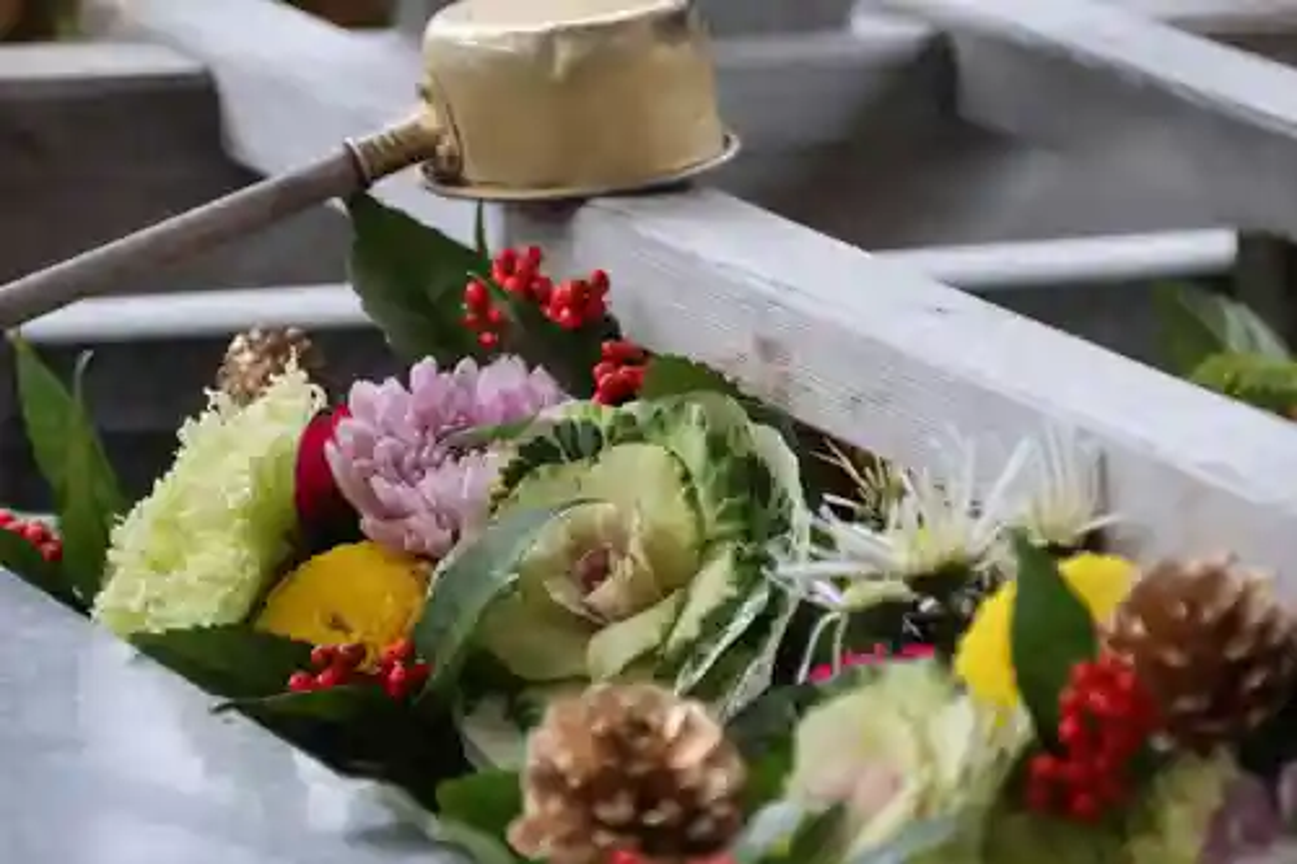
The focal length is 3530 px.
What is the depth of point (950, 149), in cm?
191.3
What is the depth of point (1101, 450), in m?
1.23
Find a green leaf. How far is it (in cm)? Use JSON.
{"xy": [71, 468], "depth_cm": 145.9}
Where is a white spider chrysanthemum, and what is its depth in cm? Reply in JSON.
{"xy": [906, 535], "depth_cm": 123.2}
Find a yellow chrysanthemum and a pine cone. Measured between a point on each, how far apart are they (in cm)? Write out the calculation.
Yellow chrysanthemum: at (211, 517), depth ≈ 136.8 cm
Pine cone: at (263, 359), depth ≈ 154.8 cm
Difference in the image plane ≈ 6.5 cm
Depth difference = 154.8 - 136.8 = 18.0 cm
Distance = sqrt(difference in the image plane^2 + depth difference^2) = sqrt(6.5^2 + 18.0^2) = 19.1 cm
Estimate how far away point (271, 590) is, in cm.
137.0
